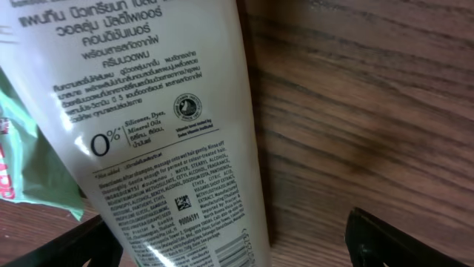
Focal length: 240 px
To bring the camera into contact with one of the tube @ x=126, y=70 or the teal packet @ x=37, y=181, which needs more travel?
a: the teal packet
b: the tube
a
Using a heat-style depth colormap where near is light and far is dark, would the teal packet @ x=37, y=181 or the tube @ x=126, y=70 be the lighter patch? Choose the teal packet @ x=37, y=181 or the tube @ x=126, y=70.
a: the teal packet
b: the tube
b
If a cursor moved straight across the picture from left to right, would it pass the teal packet @ x=37, y=181 before the tube @ x=126, y=70?
a: yes
b: no
a
When handing tools across in bottom-to-top image order, which of the tube @ x=126, y=70 or the teal packet @ x=37, y=181 passes over first?
a: the tube
b: the teal packet
b
To start with the leftmost of the two items in the image, which should the arm pick up, the teal packet @ x=37, y=181 or the tube @ x=126, y=70?
a: the teal packet
b: the tube
a
